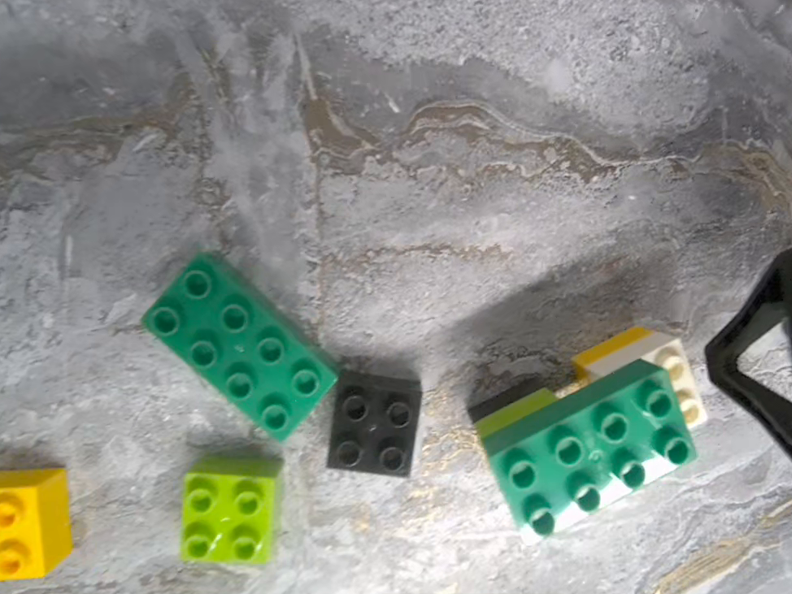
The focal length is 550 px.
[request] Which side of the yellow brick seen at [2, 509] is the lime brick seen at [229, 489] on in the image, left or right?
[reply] Right
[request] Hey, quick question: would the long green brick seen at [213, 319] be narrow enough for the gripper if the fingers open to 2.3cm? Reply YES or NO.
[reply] NO
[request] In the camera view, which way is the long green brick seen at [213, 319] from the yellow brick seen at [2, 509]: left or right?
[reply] Right
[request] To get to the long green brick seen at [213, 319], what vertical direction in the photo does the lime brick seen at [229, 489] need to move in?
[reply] Up
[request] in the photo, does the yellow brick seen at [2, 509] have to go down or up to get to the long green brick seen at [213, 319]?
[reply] Up
